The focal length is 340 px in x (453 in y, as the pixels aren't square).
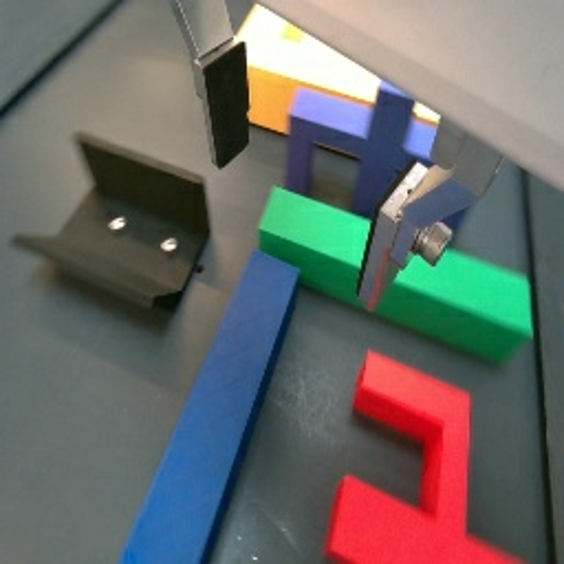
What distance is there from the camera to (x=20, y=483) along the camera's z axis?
0.21 meters

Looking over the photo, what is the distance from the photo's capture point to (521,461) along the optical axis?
231 mm

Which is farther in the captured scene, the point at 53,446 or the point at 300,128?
the point at 300,128

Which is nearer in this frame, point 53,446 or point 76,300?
point 53,446

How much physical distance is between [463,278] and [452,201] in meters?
0.18

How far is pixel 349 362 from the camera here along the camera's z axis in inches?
10.18

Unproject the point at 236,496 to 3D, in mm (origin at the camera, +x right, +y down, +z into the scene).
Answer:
(-25, 102, 216)

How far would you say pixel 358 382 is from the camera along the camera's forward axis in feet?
0.81

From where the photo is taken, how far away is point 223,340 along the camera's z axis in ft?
0.73

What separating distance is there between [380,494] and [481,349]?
0.13m

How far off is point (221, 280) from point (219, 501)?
137 millimetres

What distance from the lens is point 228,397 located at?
0.21 metres

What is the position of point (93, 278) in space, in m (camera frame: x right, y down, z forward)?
(-0.128, -0.002, 0.240)

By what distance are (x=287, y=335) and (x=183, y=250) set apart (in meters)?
0.10

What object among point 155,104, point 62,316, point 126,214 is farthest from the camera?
point 155,104

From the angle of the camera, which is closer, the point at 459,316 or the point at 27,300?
the point at 459,316

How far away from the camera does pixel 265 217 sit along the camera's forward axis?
10.56 inches

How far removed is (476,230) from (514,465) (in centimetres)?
16.0

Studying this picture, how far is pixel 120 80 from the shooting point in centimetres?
40.2

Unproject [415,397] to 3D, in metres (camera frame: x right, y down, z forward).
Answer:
(0.089, 0.055, 0.217)

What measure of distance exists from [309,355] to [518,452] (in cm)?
15.1

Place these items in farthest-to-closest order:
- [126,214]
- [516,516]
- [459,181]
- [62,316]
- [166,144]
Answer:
[166,144] > [126,214] > [62,316] > [516,516] > [459,181]

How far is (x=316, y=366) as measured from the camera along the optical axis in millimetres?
256
